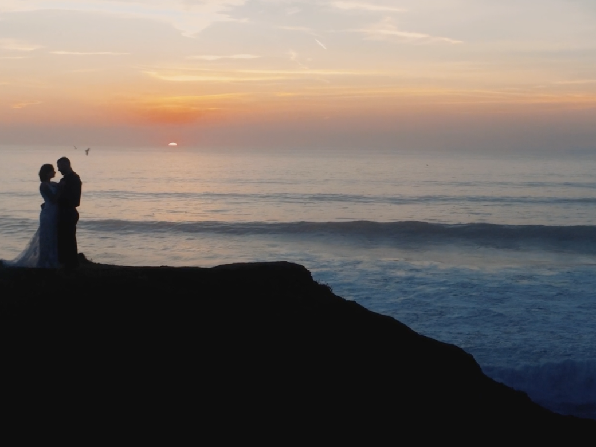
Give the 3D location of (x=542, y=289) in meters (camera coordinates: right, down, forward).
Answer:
(6.87, 1.84, 18.06)

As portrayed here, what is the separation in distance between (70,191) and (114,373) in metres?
4.22

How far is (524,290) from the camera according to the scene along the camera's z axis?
18001 millimetres

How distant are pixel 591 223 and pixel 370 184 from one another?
24.6 meters

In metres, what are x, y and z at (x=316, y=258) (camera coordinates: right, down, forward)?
(0.66, 1.27, 23.31)

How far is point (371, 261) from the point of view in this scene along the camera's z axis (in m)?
22.7

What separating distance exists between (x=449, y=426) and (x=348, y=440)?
1212mm

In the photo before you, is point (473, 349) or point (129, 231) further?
point (129, 231)

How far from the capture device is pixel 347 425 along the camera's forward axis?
20.8 ft

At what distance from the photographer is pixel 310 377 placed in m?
6.79

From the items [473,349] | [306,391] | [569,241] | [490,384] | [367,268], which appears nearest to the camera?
[306,391]

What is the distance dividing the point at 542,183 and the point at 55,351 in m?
53.5

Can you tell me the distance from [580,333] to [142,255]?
15.5m

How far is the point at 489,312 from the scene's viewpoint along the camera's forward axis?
50.4 feet

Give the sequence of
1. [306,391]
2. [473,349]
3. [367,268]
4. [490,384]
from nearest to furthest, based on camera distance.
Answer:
1. [306,391]
2. [490,384]
3. [473,349]
4. [367,268]

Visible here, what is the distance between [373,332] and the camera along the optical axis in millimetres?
7918

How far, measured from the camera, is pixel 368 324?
810cm

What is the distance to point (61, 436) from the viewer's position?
5603mm

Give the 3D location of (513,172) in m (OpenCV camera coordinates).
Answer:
(23.12, -5.44, 68.94)

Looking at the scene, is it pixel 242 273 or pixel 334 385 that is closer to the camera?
pixel 334 385

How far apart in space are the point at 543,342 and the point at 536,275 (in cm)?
781

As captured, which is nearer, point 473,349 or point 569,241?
point 473,349

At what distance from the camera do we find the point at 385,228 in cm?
3065
